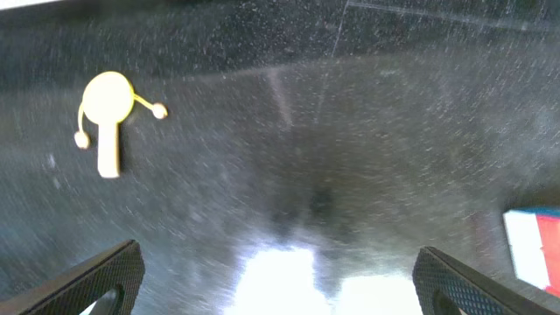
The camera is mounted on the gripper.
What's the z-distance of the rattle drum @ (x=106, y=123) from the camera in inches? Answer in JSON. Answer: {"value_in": 10.7}
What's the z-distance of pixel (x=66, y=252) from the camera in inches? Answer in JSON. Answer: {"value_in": 10.4}
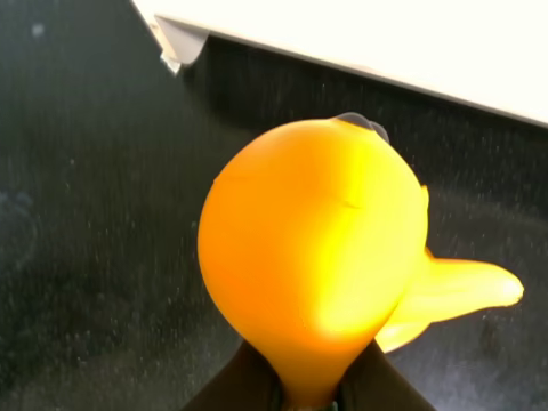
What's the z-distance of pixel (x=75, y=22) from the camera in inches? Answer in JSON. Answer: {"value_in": 15.9}
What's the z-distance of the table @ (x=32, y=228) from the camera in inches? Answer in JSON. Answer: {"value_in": 13.3}
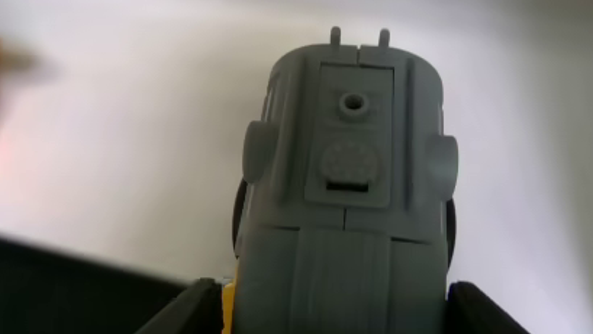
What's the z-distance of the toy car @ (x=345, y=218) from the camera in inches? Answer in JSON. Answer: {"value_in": 3.5}
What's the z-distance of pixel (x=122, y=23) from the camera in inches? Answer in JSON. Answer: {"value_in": 9.2}
